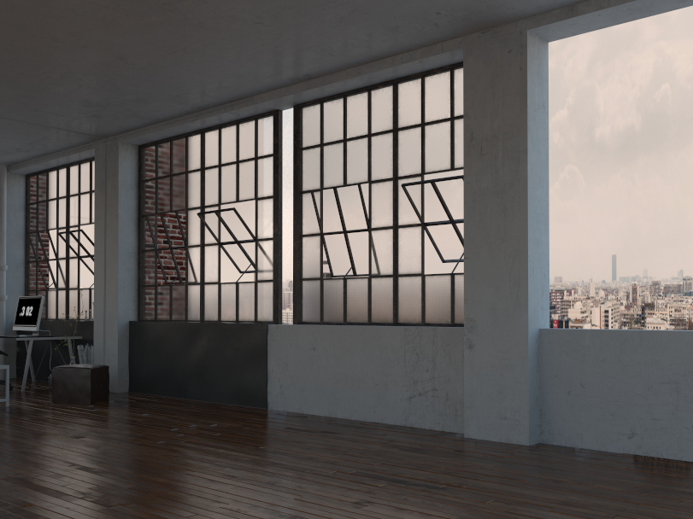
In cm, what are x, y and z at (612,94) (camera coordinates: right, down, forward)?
(1130, -702, 3332)

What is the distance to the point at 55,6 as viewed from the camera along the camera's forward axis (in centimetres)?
558

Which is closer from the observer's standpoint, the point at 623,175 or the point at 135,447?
the point at 135,447

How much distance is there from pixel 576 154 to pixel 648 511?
3247 cm

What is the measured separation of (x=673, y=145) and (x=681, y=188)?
176 cm

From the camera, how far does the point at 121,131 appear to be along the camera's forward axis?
9364 millimetres

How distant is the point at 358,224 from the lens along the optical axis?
288 inches

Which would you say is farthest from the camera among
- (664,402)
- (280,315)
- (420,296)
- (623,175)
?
(623,175)

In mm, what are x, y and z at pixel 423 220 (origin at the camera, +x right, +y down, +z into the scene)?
(683, -344, 6828)

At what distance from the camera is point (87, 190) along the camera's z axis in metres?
10.6

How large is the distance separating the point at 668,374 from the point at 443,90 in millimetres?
3051

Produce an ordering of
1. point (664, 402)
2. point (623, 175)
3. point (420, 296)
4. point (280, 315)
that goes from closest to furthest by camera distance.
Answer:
point (664, 402) → point (420, 296) → point (280, 315) → point (623, 175)

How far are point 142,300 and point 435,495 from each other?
632cm

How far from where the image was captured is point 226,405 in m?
8.06

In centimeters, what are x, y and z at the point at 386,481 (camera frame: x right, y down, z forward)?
(24, 133, 446)

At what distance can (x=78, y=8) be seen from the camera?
5639 mm

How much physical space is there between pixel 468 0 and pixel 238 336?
13.9 feet

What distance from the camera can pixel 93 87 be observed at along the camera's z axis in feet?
24.8

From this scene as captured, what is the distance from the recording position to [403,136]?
706 centimetres

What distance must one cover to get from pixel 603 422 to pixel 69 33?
5.13m

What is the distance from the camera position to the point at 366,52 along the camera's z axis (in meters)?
6.67

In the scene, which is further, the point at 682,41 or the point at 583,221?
the point at 583,221
